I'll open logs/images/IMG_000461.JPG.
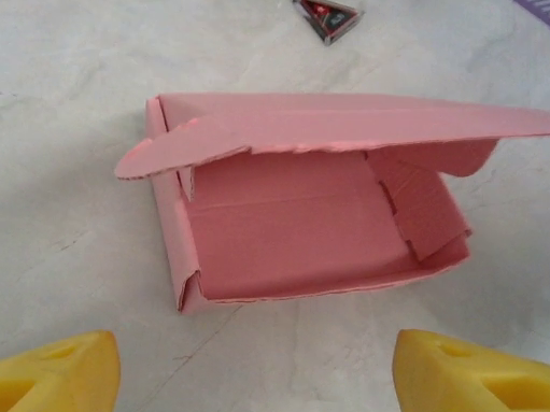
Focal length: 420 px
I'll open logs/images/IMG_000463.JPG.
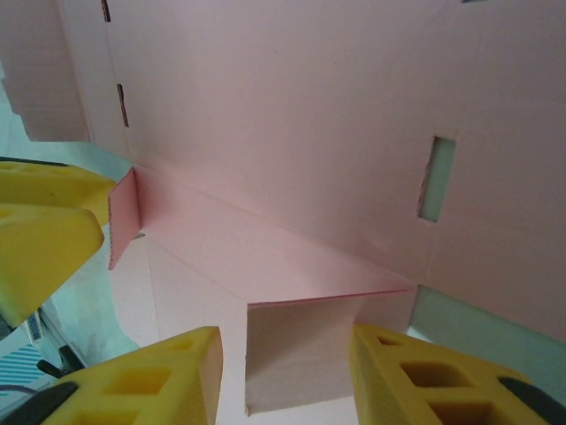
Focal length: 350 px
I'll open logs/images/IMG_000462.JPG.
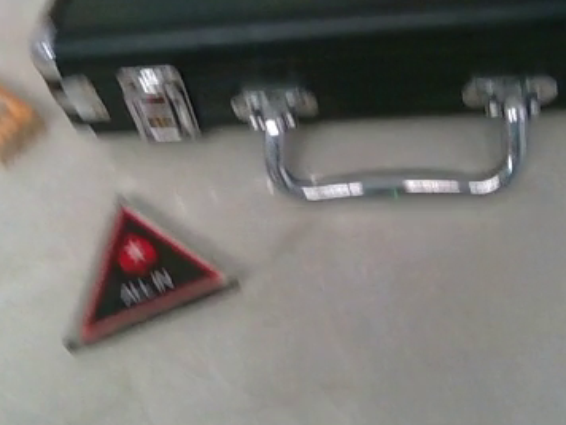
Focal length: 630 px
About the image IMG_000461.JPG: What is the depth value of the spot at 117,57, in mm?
285
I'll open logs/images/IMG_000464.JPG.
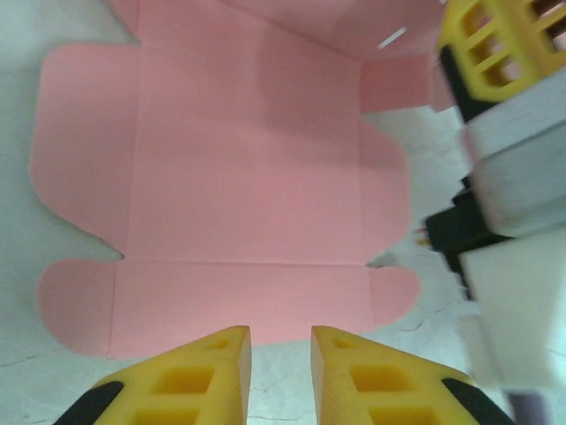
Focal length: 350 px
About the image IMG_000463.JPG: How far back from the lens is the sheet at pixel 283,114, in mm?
105
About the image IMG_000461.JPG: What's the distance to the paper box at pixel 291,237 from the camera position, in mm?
240
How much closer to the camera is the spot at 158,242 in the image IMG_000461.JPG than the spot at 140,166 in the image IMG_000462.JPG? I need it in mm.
74
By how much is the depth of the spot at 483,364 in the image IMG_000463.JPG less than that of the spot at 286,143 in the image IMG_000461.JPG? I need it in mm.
36
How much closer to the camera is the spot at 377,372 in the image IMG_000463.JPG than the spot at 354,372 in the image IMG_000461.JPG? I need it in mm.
140
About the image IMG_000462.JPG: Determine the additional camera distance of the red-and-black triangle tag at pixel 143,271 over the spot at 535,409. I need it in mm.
40
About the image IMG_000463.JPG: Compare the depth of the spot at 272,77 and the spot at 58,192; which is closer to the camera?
spot at 272,77
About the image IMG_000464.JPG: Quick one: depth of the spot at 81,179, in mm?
143
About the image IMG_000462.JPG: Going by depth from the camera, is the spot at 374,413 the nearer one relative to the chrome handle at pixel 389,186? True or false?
true
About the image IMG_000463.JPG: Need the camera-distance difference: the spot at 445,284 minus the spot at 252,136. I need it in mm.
-30
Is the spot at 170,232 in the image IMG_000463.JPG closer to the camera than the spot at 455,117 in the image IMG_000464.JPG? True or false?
true
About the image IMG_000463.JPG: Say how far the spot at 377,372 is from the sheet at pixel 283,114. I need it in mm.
74
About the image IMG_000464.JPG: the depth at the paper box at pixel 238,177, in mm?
182
